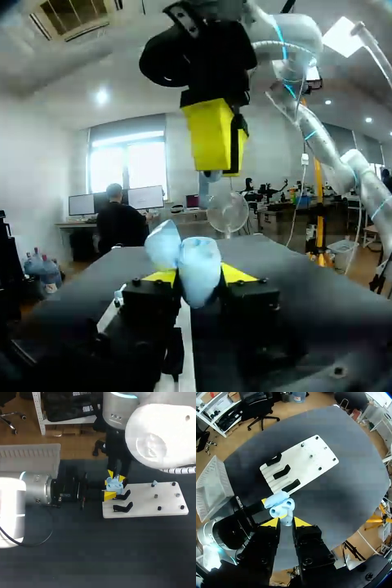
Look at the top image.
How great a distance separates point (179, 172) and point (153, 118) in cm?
112.1

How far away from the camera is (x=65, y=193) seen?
237.8 centimetres

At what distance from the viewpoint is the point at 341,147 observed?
282.9 centimetres

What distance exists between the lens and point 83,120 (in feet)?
7.938

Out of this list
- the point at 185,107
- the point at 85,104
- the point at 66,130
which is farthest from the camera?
the point at 66,130

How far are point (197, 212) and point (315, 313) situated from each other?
6.728 ft

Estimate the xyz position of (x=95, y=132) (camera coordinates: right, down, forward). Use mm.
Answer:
(-1965, -1251, 2802)

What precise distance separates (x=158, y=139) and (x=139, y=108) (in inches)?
26.30

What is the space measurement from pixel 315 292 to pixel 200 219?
2.066 m

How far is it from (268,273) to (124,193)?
95.06 inches

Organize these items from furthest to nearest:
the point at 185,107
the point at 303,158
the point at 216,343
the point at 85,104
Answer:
1. the point at 85,104
2. the point at 303,158
3. the point at 216,343
4. the point at 185,107

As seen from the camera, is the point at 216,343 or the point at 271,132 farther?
the point at 271,132

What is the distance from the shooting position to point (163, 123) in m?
2.818

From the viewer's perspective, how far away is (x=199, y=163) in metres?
0.095

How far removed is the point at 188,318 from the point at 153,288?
0.721 ft

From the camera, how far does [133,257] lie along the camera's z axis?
577 mm

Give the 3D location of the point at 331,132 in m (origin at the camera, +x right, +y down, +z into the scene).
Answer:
(3.091, -1.500, 2.837)

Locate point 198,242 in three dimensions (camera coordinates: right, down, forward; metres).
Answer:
(0.001, 0.030, 0.108)

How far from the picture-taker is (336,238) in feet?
5.093

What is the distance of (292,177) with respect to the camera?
2.821m

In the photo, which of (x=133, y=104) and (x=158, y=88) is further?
(x=133, y=104)

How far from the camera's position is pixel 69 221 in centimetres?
224.9
